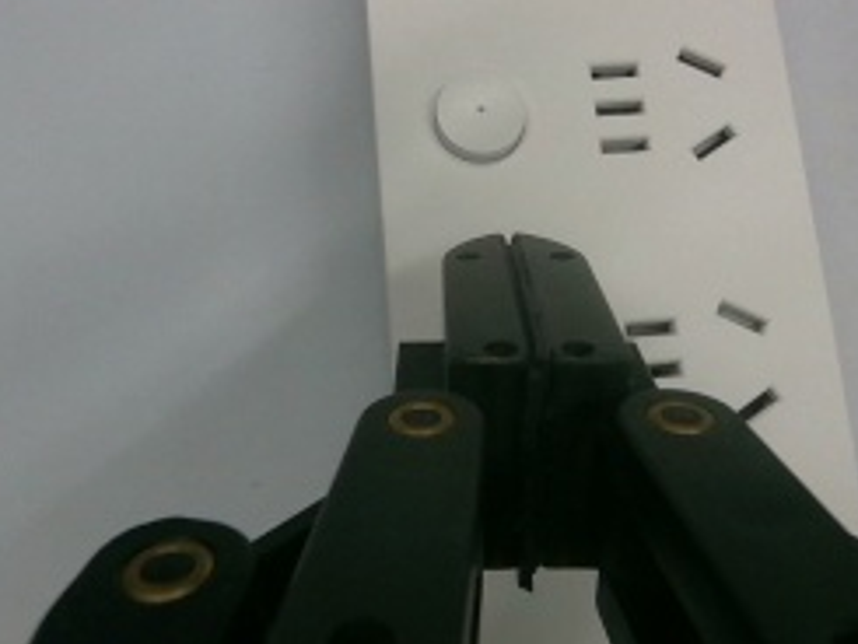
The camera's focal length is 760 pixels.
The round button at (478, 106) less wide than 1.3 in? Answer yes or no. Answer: yes
